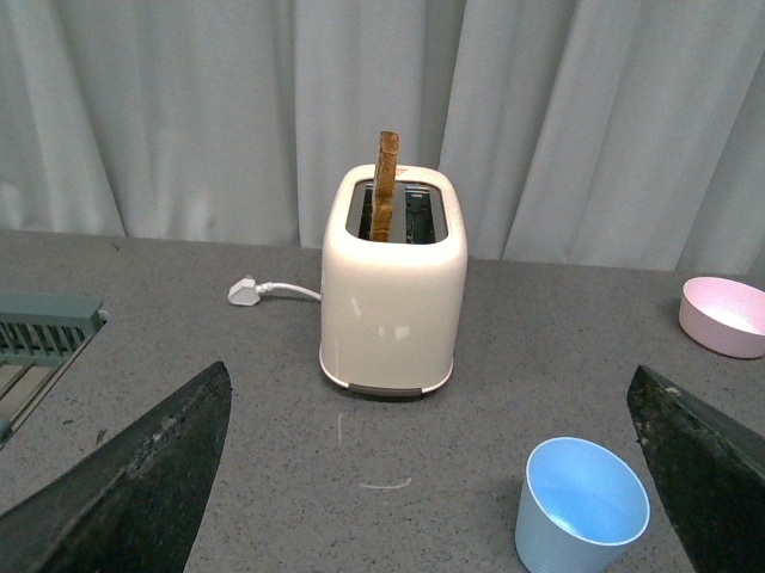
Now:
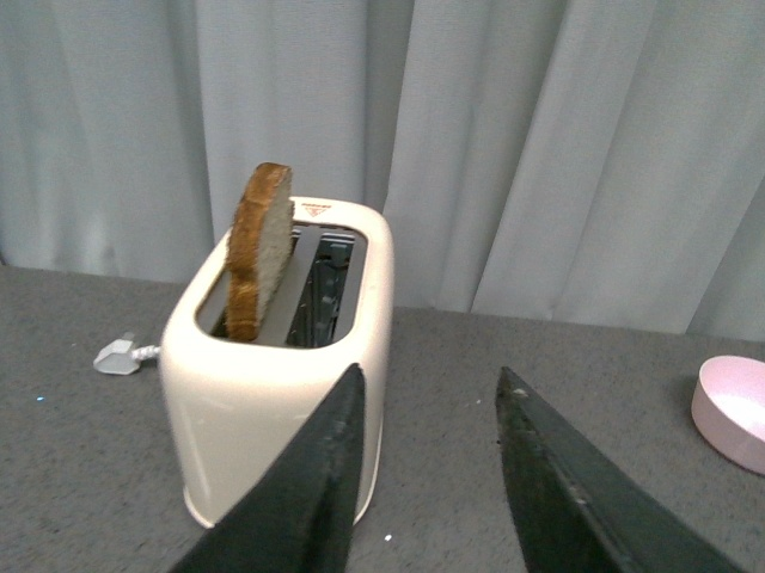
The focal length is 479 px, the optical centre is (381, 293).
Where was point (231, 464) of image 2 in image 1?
[371, 329]
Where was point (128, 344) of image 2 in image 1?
[252, 281]
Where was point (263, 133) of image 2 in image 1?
[343, 120]
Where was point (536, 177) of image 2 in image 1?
[553, 146]
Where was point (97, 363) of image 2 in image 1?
[230, 296]
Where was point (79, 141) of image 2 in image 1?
[197, 133]
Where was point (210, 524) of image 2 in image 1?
[347, 384]
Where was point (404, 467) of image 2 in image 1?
[469, 356]
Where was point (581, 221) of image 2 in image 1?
[588, 180]
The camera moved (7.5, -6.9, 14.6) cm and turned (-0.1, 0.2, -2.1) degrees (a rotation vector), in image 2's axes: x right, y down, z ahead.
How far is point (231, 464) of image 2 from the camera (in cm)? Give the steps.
Same point in image 1: (371, 329)
Lens distortion: small
Corrected for the turn = (371, 329) rotated by (0.1, -0.2, 2.1) degrees = (368, 328)
Shift in x = 368 - 231 = 137 px
Pixels from centre = 368 - 381 = -13 px
Depth = (focal length * move right - pixels from centre * move ahead) / shift = (479 * 7.5 - (-13) * 14.6) / 137 = (3592.5 - (-189.8)) / 137 = 3782.3 / 137 = 27.6 cm
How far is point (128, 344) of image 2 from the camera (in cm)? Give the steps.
Same point in image 1: (252, 281)
Lens distortion: small
Corrected for the turn = (252, 281) rotated by (0.1, -0.2, 2.1) degrees = (251, 275)
Shift in x = 251 - 128 = 123 px
Pixels from centre = 251 - 381 = -130 px
Depth = (focal length * move right - pixels from centre * move ahead) / shift = (479 * 7.5 - (-130) * 14.6) / 123 = (3592.5 - (-1898)) / 123 = 5490.5 / 123 = 44.6 cm
